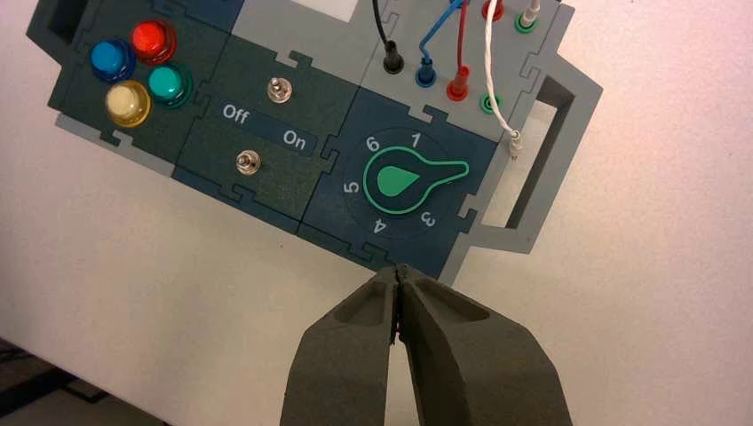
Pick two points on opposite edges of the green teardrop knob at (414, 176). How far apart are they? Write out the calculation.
Actual size ≈ 3.7 cm
Endpoints: (405, 213), (420, 154)
Size in pixels = sqrt((420 - 405)^2 + (213 - 154)^2) = 61 px
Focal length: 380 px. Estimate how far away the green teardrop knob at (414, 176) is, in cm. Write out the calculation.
Distance from the camera = focal length * actual size / size in pixels = 380 * 3.7 / 61 = 23.0 cm
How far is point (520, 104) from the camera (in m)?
0.241
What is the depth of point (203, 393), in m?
0.351
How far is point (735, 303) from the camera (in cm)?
30.6
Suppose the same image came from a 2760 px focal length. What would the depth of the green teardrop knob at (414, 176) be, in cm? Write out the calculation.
Distance from the camera = focal length * actual size / size in pixels = 2760 * 3.7 / 61 = 167.4 cm
